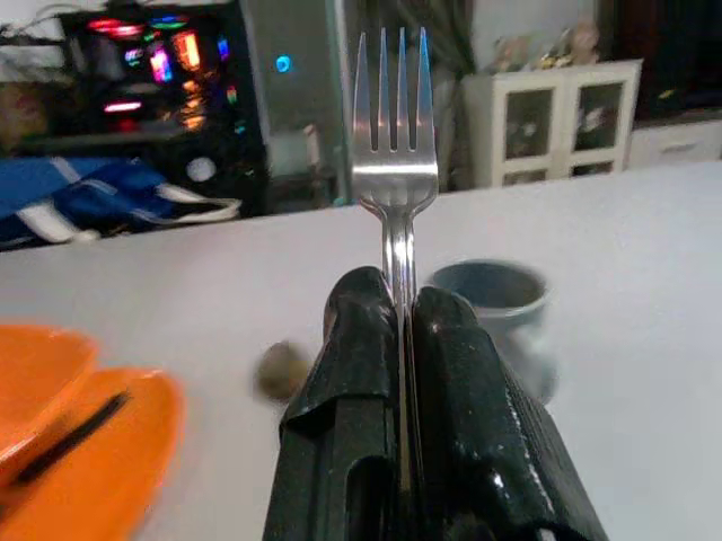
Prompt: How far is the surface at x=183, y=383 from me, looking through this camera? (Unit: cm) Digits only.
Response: 36.5

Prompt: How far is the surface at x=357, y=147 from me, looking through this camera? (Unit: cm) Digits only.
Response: 13.7

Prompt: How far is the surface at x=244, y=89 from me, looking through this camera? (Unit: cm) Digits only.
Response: 120.1

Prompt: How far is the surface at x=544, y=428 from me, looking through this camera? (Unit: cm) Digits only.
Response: 6.1

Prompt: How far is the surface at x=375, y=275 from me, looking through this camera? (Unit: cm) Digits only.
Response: 10.0

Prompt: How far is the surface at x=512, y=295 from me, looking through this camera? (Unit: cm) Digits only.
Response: 33.5

